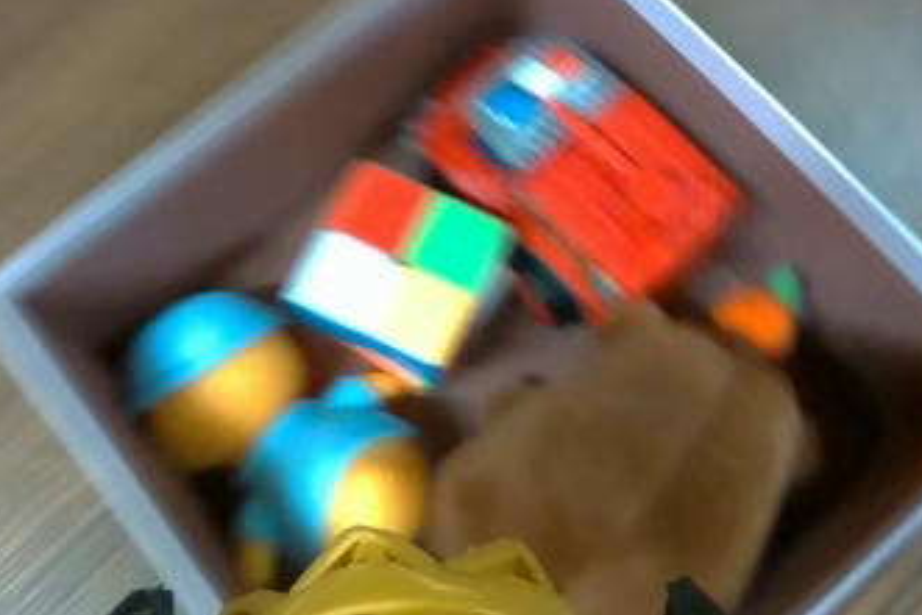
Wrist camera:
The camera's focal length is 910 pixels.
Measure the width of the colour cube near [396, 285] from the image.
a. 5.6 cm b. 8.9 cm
a. 5.6 cm
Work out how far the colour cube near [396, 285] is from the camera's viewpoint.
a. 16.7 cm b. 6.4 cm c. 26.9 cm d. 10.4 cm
c. 26.9 cm
